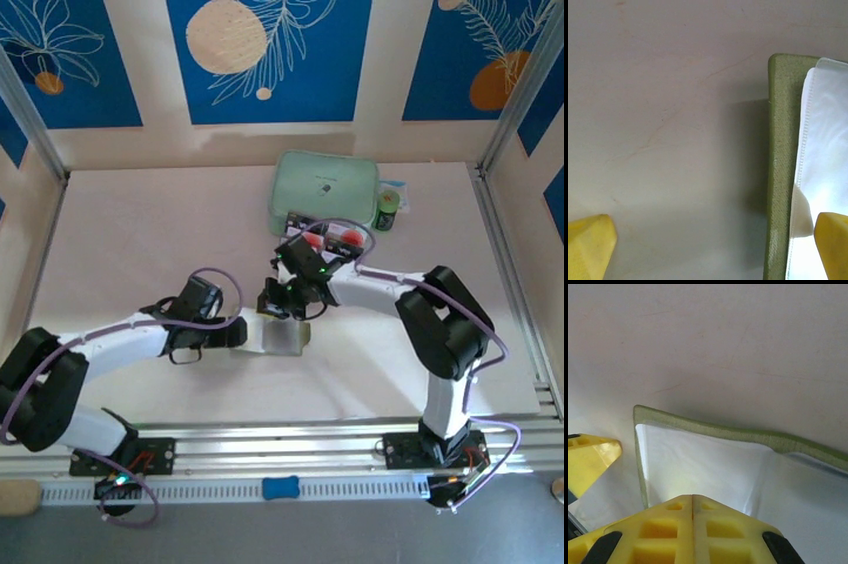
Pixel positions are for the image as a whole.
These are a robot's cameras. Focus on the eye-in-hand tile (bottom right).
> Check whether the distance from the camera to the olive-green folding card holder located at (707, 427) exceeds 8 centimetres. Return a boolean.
true
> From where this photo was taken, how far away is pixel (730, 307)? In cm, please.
10.6 centimetres
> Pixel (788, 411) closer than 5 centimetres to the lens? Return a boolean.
false
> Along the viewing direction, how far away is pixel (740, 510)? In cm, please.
13.6 centimetres
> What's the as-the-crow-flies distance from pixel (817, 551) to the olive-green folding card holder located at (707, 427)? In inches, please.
3.2 inches
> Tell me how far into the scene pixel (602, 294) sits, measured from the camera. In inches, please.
6.2 inches
